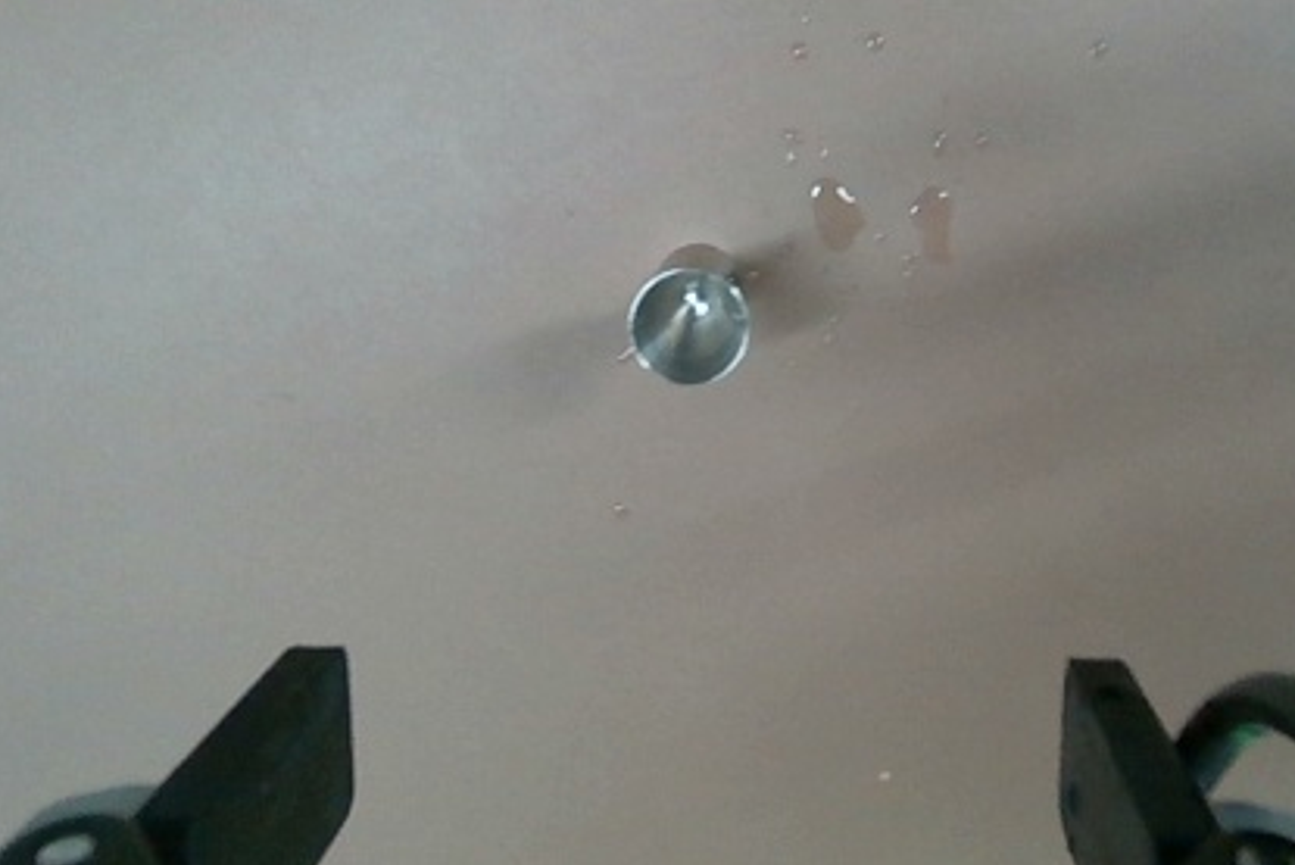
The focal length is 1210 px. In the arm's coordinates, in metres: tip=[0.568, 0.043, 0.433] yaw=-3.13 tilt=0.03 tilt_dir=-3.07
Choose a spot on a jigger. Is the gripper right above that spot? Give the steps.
Jigger: at (688, 323)
Spot straight below the gripper: (731, 343)
Gap right in the picture ≈ -0.018 m
Gap up in the picture ≈ 0.008 m
Picture right, in the arm's axes = (cos(yaw), sin(yaw)) = (cos(-3.13), sin(-3.13)) = (-1.000, -0.012)
Picture up, in the arm's axes = (-sin(yaw), cos(yaw)) = (0.012, -1.000)
Move = gap right · picture right + gap up · picture up = -0.018 · (-1.000, -0.012) + 0.008 · (0.012, -1.000) = (0.018, -0.008) m
New position = tip + move = (0.568, 0.043) + (0.018, -0.008) = (0.586, 0.035) m
Distance to move = √(0.018² + (-0.008)²) = 0.01970 m
Lined up (within 0.02 m)? 0.01970 < 0.02, so yes
